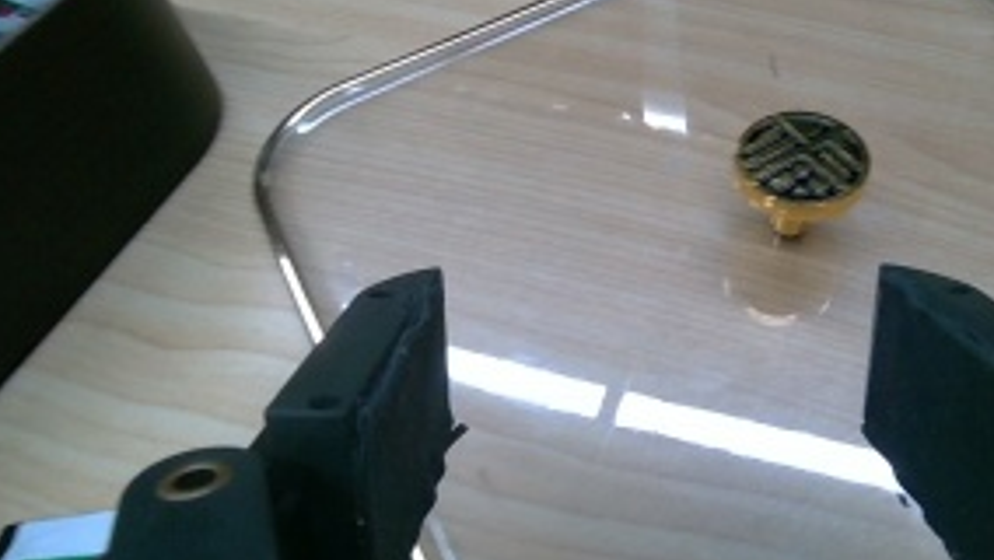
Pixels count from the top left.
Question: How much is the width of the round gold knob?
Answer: Roughly 3.2 cm

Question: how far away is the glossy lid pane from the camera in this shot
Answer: Roughly 16.4 cm

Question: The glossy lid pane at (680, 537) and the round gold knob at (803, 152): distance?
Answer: Roughly 9.5 cm

